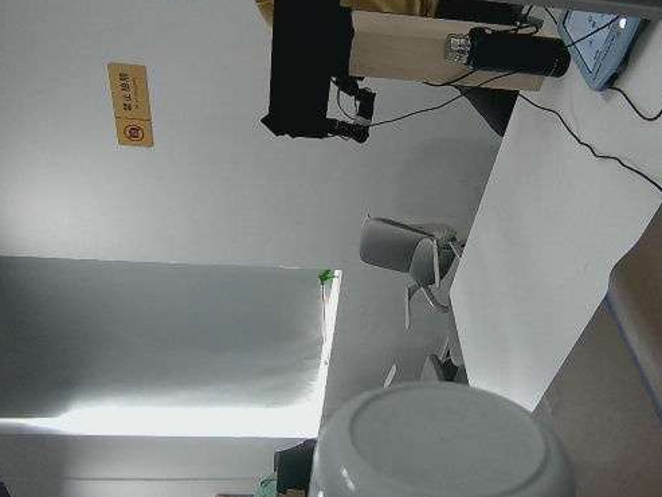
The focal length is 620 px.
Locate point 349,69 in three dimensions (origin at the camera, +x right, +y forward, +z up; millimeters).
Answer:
(37, 1206, 350)

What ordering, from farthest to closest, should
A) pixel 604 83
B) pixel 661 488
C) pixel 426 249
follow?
pixel 426 249, pixel 604 83, pixel 661 488

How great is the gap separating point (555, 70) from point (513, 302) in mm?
491

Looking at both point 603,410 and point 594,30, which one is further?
point 594,30

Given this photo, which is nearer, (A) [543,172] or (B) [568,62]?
(B) [568,62]

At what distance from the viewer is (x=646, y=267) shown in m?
0.688

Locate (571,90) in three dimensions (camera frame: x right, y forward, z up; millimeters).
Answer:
(439, 1109, 288)

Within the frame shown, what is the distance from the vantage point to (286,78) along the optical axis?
121.8 centimetres

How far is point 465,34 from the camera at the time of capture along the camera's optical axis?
3.677 feet

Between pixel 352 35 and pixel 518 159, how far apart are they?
0.454 m

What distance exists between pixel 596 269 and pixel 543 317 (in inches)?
8.48

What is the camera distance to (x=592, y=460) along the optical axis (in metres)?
0.792

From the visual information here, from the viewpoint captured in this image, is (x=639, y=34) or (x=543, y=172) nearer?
(x=639, y=34)

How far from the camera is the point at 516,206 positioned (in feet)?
4.385

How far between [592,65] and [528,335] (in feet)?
1.775

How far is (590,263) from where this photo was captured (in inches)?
39.86

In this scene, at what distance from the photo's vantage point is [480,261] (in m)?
1.559

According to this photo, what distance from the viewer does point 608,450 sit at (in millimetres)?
753

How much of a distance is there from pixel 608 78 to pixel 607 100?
34 mm

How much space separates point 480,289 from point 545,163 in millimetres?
445

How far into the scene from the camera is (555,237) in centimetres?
114.6

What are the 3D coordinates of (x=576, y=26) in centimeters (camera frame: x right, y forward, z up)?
(42.0, 103.5, 38.0)

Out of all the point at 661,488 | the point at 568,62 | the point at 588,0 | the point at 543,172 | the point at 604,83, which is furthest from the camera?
the point at 543,172
